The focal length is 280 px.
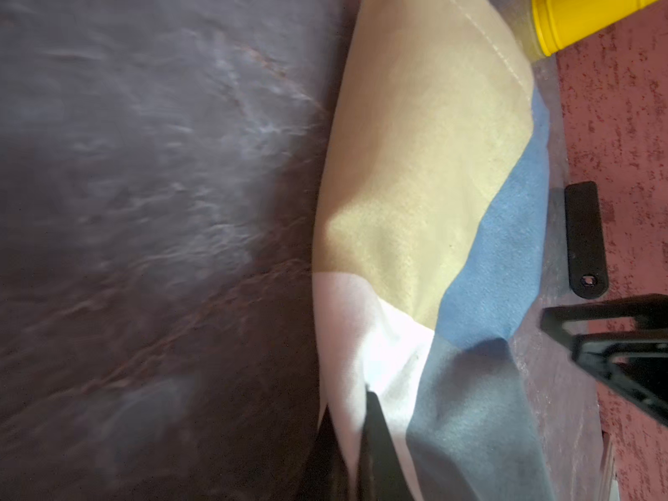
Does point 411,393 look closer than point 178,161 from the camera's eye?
No

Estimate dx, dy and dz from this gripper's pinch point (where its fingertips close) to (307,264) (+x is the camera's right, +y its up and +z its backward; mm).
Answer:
(-17, 44, -15)

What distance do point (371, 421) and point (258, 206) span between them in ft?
0.241

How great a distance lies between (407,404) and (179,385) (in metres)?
0.084

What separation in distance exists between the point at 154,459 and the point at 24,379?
35 mm

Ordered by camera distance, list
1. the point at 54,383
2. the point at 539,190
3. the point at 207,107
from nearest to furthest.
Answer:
the point at 54,383
the point at 207,107
the point at 539,190

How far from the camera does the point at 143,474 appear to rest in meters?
0.077

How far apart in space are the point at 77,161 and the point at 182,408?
66mm

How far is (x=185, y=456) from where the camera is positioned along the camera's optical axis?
82mm

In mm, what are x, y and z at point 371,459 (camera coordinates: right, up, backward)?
(9, -46, -66)

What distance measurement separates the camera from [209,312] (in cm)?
8.9

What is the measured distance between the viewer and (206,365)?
0.088 meters

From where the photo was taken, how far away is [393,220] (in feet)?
0.329

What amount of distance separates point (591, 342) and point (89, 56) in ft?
0.739

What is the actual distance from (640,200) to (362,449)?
24.71 inches

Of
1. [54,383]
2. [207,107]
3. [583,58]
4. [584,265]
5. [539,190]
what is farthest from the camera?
[583,58]

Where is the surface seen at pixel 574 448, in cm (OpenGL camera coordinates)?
(30.7, -23.5, -33.8)

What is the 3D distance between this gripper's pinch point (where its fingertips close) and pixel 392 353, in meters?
0.024

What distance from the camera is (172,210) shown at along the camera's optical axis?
0.085 m

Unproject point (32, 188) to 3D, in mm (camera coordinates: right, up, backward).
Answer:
(-68, 13, -68)

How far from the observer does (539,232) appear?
0.159 metres

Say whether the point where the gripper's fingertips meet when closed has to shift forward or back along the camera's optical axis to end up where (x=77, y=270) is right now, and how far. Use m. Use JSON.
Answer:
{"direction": "back", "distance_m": 0.023}

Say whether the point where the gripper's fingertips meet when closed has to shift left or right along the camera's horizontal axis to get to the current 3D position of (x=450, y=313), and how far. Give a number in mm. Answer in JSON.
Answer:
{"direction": "right", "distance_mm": 49}

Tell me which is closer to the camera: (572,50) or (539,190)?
(539,190)

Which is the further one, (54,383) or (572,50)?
(572,50)

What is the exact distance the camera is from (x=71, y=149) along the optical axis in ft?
0.239

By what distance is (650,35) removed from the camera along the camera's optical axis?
395 millimetres
